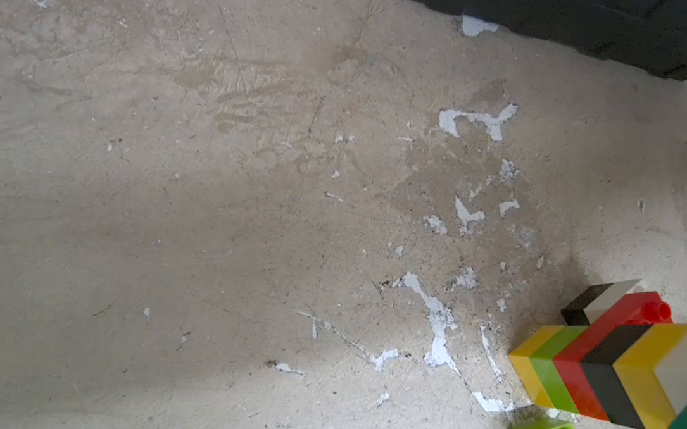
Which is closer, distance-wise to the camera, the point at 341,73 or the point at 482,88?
the point at 341,73

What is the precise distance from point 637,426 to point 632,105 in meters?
0.237

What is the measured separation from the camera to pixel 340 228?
0.236 m

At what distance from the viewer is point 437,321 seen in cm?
23.6

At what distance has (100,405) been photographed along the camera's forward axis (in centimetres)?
19.3

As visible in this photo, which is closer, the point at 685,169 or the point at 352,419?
the point at 352,419

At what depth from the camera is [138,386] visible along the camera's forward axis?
0.197m

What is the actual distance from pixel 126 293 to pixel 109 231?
0.095ft

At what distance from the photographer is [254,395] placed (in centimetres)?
20.6

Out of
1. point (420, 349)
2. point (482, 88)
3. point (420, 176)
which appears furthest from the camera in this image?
point (482, 88)

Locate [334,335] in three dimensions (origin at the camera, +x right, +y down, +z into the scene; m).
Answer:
(-0.004, 0.060, 0.222)

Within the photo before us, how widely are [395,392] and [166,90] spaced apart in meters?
0.189

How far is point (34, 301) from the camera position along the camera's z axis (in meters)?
0.198

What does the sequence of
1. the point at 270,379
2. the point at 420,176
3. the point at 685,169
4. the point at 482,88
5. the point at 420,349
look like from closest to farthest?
the point at 270,379 → the point at 420,349 → the point at 420,176 → the point at 482,88 → the point at 685,169

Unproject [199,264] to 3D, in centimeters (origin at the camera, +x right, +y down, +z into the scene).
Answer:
(-7.0, 2.4, 21.6)

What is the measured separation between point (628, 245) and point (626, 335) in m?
0.127

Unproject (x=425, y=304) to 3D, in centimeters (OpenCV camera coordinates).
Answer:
(4.7, 4.8, 23.7)

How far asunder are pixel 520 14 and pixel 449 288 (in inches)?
6.62

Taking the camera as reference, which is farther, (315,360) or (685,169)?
(685,169)

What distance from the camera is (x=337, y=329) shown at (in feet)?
0.731

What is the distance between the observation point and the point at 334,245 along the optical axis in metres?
0.233

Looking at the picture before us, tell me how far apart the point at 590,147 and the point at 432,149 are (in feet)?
0.406

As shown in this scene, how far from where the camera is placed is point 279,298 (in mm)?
220
